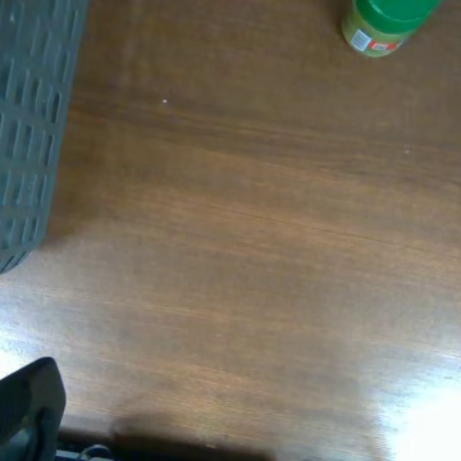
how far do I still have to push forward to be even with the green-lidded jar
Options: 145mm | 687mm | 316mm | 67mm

316mm

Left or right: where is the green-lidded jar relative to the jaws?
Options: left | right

right

